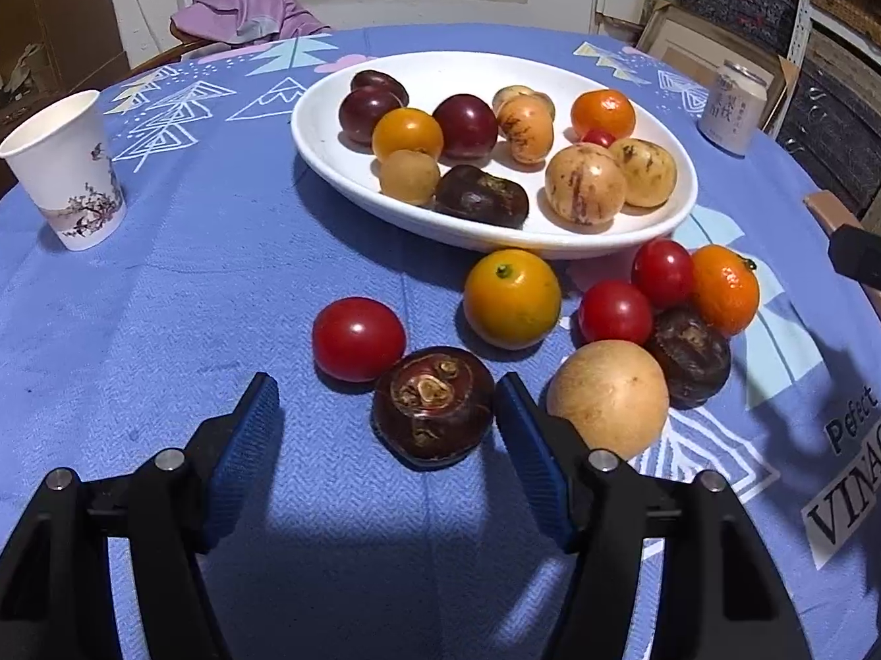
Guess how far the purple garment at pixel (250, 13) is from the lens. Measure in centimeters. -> Roughly 82.2 centimeters.
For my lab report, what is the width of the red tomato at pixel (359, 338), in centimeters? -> Roughly 3.2 centimeters.
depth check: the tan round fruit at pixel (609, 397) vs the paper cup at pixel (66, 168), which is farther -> The paper cup.
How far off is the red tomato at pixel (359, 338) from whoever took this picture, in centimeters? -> Roughly 13.0 centimeters.
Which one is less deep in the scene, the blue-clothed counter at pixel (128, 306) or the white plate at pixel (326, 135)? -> The blue-clothed counter.
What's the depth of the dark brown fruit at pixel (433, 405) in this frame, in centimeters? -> Roughly 11.7 centimeters.
